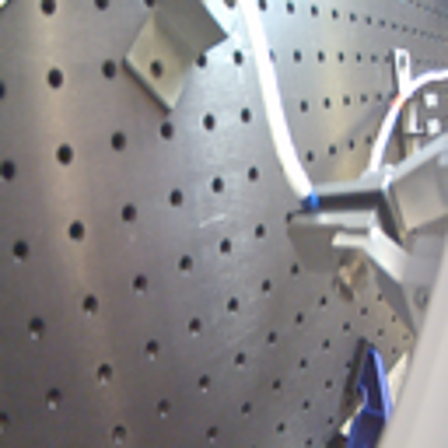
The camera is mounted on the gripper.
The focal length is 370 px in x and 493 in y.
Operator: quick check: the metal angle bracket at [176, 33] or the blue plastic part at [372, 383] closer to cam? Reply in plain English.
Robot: Looks like the metal angle bracket.
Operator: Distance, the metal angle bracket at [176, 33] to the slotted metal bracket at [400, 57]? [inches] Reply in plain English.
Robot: They're about 9.4 inches apart.
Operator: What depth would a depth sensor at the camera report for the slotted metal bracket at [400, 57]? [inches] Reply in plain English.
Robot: Around 12.1 inches.
